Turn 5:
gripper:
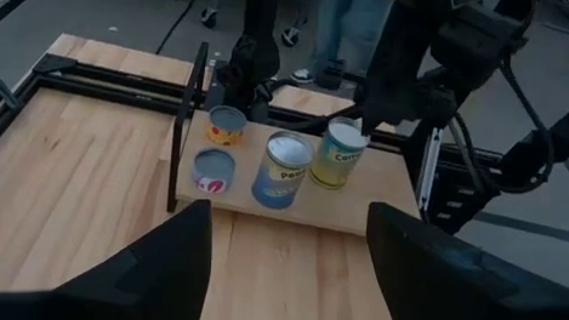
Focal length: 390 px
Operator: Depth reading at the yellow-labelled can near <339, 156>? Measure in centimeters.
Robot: 60.2
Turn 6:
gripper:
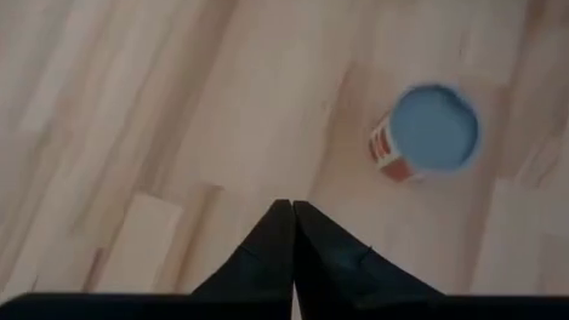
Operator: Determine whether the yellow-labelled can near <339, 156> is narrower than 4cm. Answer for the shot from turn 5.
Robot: no
